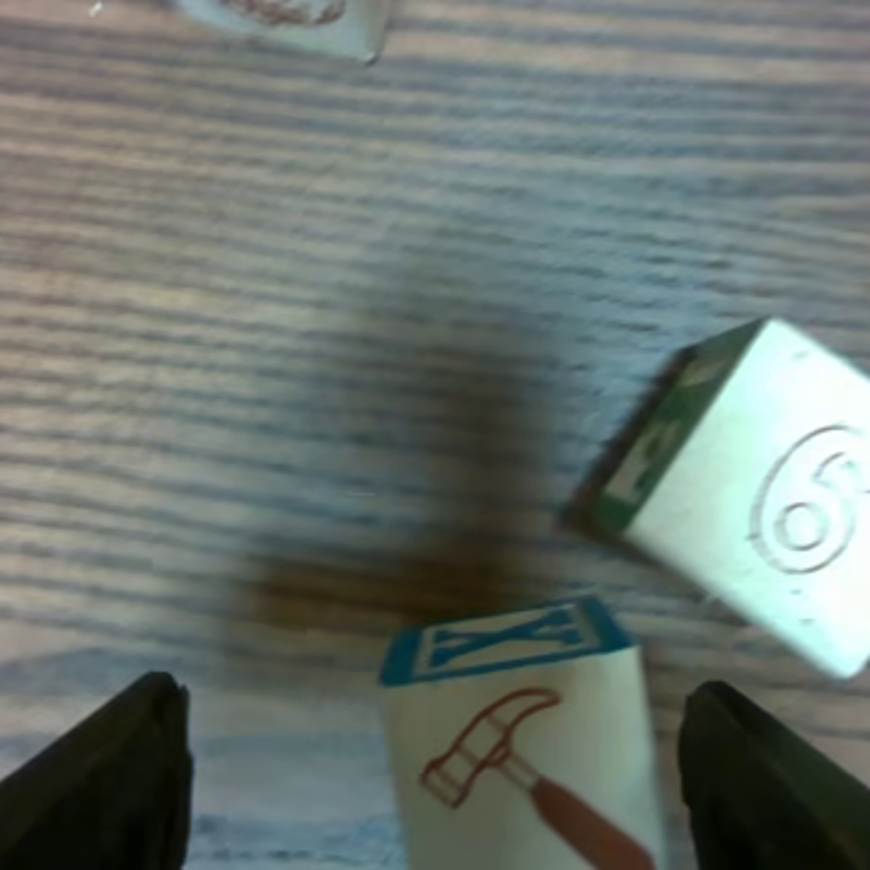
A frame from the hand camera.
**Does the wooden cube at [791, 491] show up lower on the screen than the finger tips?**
No.

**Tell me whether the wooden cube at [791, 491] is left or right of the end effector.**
Right.

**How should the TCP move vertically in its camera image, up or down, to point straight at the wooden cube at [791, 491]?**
Up.

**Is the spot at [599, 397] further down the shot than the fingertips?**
No.

